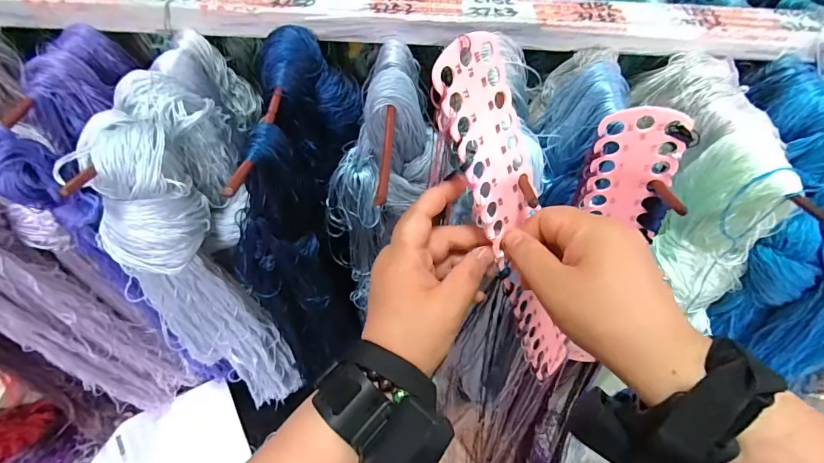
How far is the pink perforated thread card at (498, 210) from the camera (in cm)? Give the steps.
Opposite edges: (454, 38), (543, 379)
True size ~ 26.5 cm
Apparent size = sqrt((543 - 454)**2 + (379 - 38)**2) = 352 px
Focal length ~ 420 px
Distance = focal length * true size / apparent size = 420 * 26.5 / 352 = 31.6 cm
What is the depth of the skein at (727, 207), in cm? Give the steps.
Opposite edges: (637, 78), (739, 284)
True size ~ 22.8 cm
Apparent size = sqrt((739 - 637)**2 + (284 - 78)**2) = 230 px
Distance = focal length * true size / apparent size = 420 * 22.8 / 230 = 41.6 cm
